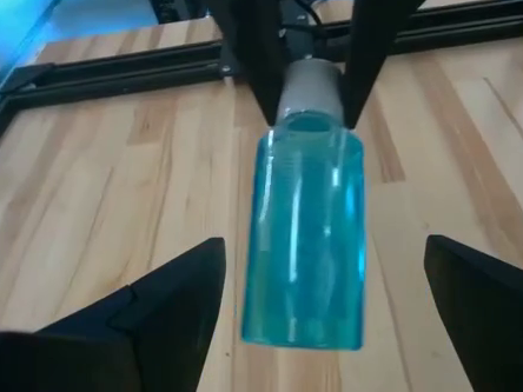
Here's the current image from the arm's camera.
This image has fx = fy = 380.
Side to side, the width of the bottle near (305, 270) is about 1.3 inches.
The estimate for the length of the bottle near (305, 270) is 3.5 inches.
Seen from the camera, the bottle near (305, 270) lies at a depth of 4.1 inches.
